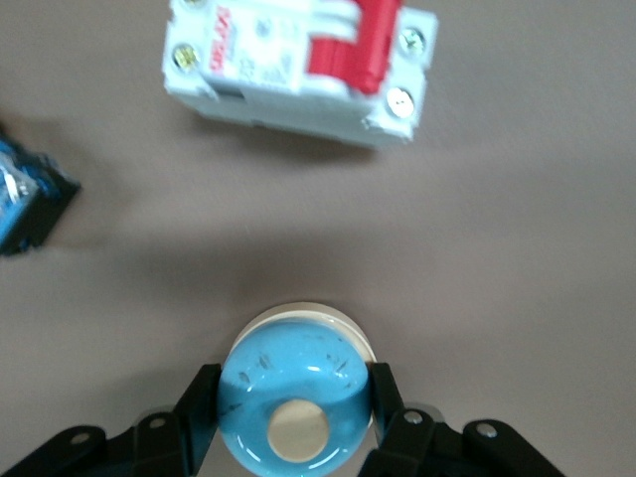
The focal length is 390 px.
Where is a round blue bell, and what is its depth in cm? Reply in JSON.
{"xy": [294, 406], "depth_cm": 12.3}
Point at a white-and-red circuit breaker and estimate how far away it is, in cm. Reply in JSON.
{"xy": [301, 66], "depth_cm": 9.0}
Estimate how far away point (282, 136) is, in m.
0.15
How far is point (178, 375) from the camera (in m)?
0.16
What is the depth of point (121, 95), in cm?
14.7
